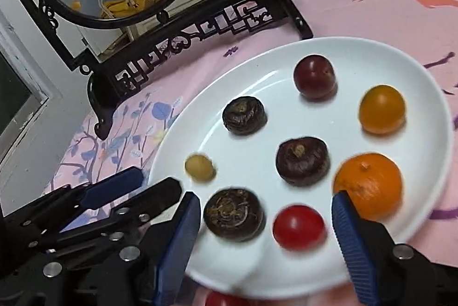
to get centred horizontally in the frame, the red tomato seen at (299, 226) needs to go left.
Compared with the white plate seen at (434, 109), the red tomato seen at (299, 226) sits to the left in the photo.
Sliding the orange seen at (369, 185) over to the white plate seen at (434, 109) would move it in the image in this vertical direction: up.
